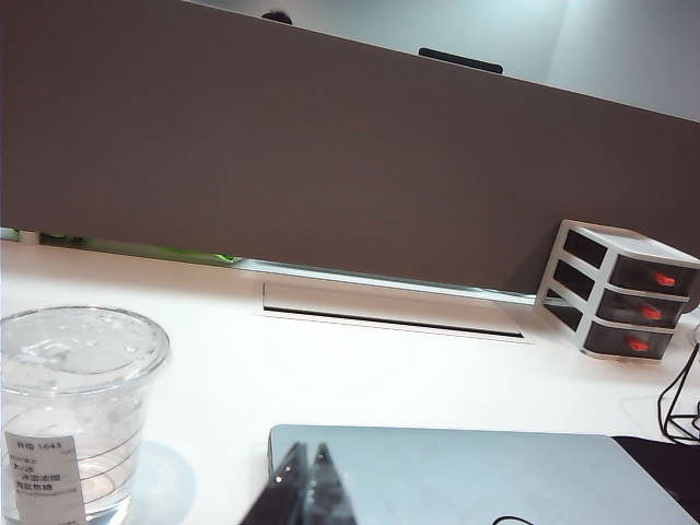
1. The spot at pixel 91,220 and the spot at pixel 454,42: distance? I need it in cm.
334.3cm
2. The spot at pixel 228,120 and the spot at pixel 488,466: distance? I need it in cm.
51.6cm
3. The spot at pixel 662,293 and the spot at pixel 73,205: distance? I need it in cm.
79.8cm
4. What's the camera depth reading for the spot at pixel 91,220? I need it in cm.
67.9cm
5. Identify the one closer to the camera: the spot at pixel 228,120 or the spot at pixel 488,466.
The spot at pixel 488,466
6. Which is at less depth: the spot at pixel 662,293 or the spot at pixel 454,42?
The spot at pixel 662,293
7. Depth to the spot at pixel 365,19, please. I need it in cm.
338.4cm
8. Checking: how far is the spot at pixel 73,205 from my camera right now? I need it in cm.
66.8cm
